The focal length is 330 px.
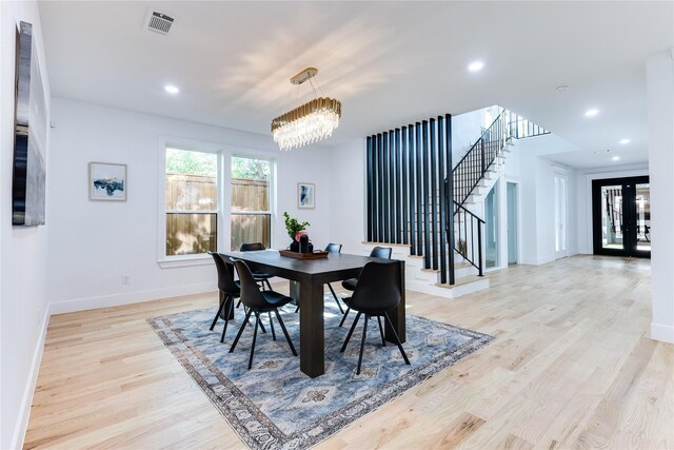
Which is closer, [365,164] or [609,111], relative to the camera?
[609,111]

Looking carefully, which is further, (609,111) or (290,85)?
(609,111)

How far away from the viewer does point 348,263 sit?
292 centimetres

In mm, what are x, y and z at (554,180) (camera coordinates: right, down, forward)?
(5937, -1208, 8875)

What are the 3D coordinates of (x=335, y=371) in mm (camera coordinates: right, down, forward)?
(-12, 1112, 2469)

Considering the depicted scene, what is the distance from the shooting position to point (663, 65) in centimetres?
304

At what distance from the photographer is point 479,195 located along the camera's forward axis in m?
6.36

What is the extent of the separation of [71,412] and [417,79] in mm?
4071

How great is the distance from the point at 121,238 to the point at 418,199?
14.5ft

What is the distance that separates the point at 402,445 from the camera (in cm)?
167

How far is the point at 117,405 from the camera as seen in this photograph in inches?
81.1

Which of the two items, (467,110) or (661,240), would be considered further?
(467,110)

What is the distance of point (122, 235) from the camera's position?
4.51 metres

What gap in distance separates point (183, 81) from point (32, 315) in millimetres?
2630

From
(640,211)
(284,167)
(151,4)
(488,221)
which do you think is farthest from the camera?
(640,211)

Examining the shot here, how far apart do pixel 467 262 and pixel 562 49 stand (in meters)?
4.01

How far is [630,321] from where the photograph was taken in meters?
3.55

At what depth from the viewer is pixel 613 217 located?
9500mm

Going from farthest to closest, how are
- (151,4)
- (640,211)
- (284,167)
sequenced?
(640,211), (284,167), (151,4)

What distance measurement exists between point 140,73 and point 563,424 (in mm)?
4569

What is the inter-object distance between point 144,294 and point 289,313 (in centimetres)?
226

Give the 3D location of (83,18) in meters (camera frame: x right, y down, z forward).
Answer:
(-1.95, -1.59, 2.51)

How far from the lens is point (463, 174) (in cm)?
727
